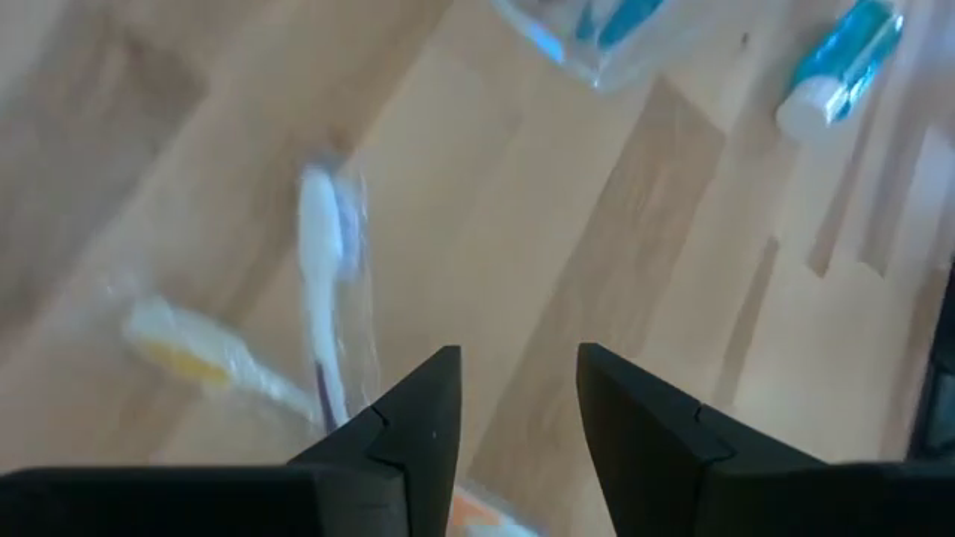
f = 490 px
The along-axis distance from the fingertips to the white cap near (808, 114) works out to 15cm.
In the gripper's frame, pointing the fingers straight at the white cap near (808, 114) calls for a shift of 15cm to the right and 5cm up.
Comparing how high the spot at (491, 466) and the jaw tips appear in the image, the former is lower.
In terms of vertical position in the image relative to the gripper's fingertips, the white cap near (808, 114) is further up.
